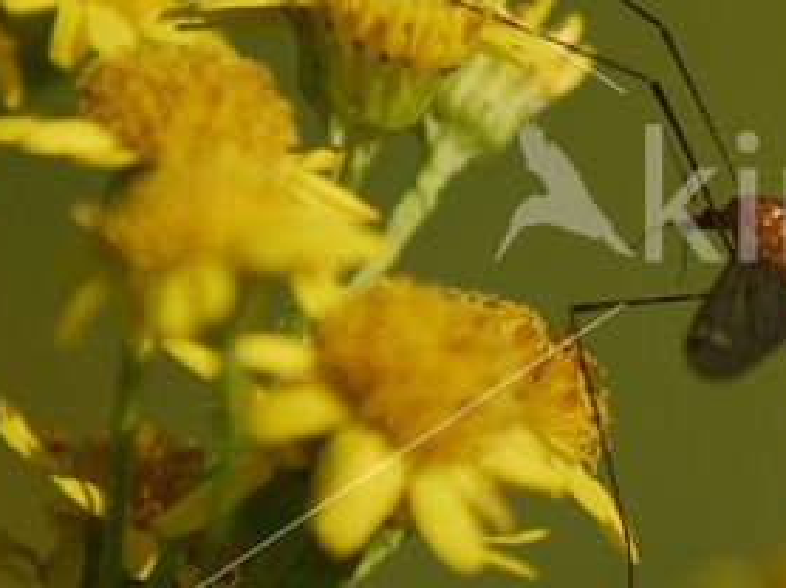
Q: What depth does the camera see the yellow flower seen at [173, 117] at? Give it in m. Format: JSON
A: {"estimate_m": 0.123}
Q: How much is the distance from the flower head seen at [439, 422] to the yellow flower seen at [173, 117]? Give it in m. Format: JSON
A: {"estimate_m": 0.018}
